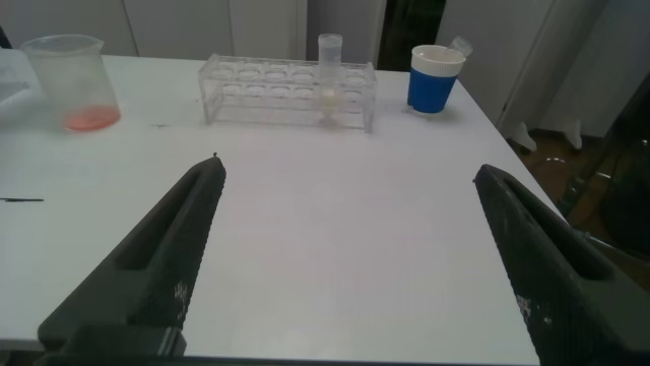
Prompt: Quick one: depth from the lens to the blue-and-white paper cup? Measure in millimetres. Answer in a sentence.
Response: Seen from the camera, the blue-and-white paper cup lies at a depth of 460 millimeters.

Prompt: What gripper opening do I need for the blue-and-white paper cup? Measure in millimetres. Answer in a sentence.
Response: Width-wise, the blue-and-white paper cup comes in at 63 millimeters.

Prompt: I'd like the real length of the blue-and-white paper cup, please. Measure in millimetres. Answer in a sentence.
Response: The overall length of the blue-and-white paper cup works out to 100 millimeters.

